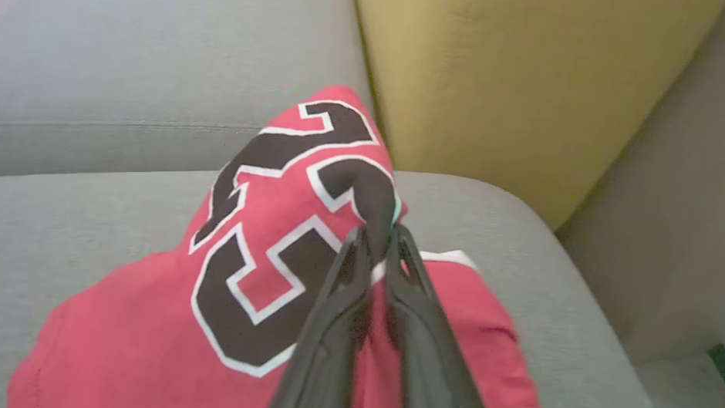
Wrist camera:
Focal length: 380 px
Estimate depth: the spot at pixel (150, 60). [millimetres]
460 millimetres
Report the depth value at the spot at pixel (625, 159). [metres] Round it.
0.51 metres
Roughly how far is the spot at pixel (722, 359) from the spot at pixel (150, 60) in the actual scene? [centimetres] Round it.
98 centimetres
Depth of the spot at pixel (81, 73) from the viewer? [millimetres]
437 millimetres
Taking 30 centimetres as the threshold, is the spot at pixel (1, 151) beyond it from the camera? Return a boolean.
true
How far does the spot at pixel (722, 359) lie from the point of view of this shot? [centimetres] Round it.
60 centimetres
